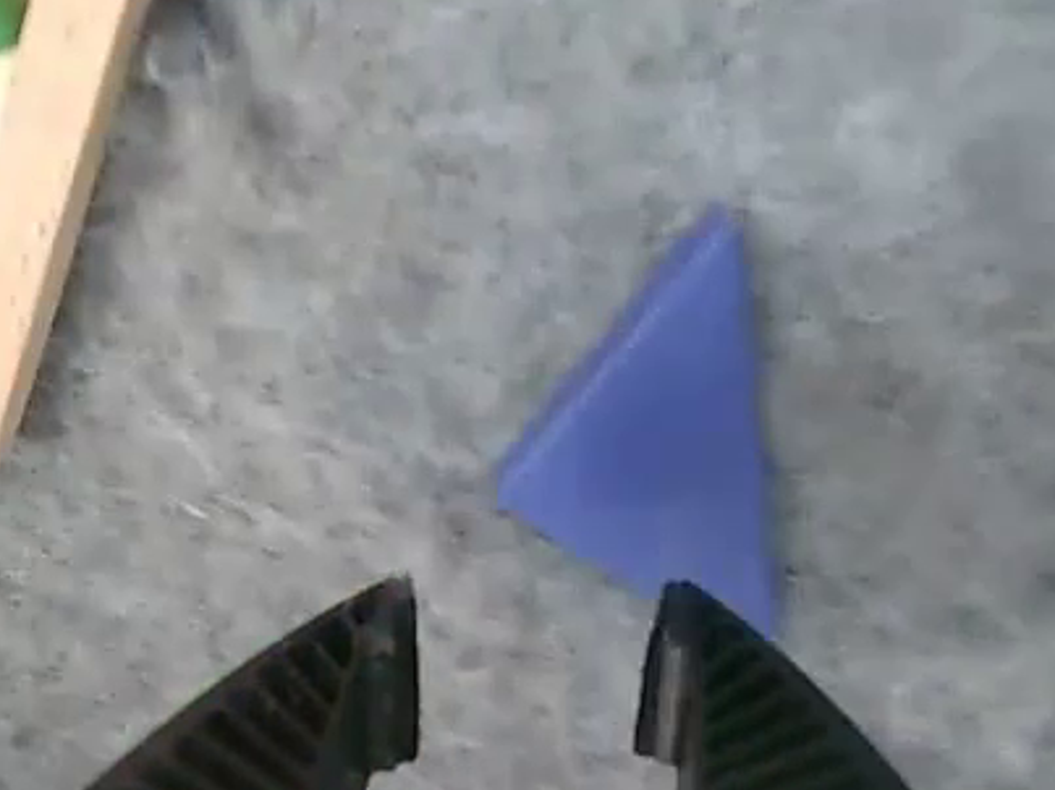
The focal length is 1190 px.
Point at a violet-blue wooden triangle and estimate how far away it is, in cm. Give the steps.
Location: (663, 446)
Edge pixels: (522, 437), (762, 419)
Span in pixels = √((762 − 522)² + (437 − 419)²) = 241 px
True span ≈ 2.9 cm
Distance from the camera = focal length × true span / span in pixels = 1190 × 2.9 / 241 = 14.3 cm
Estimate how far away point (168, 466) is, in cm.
15.9
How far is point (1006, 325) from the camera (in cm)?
14.1
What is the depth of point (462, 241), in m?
0.141
